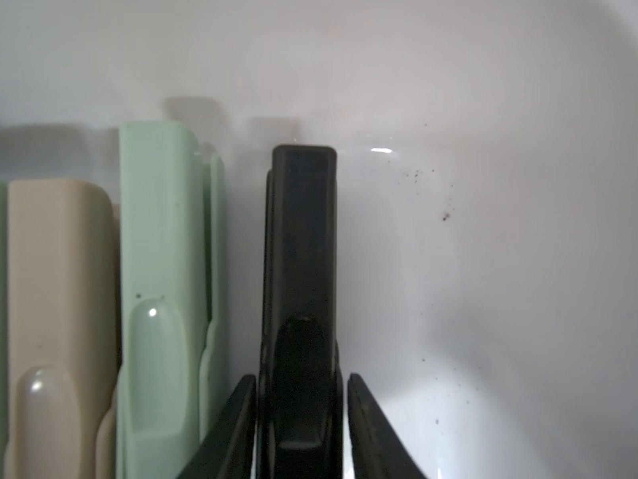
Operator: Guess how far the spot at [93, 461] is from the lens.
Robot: about 68 millimeters
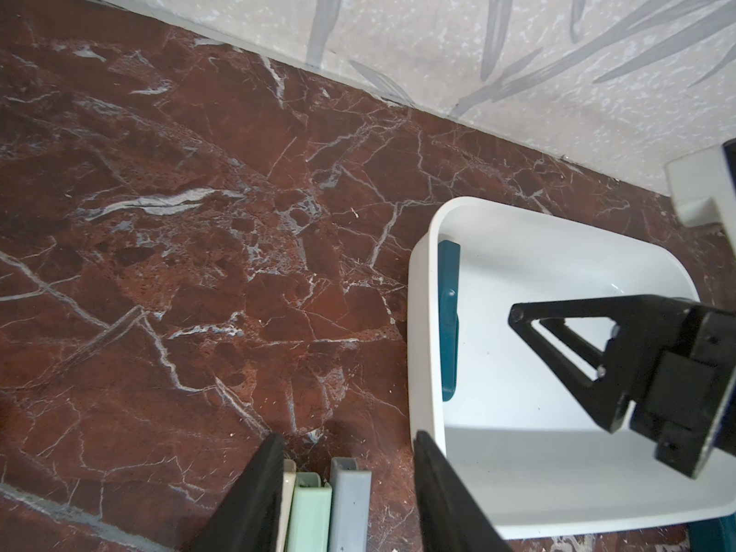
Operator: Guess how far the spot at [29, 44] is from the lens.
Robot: about 247 millimeters
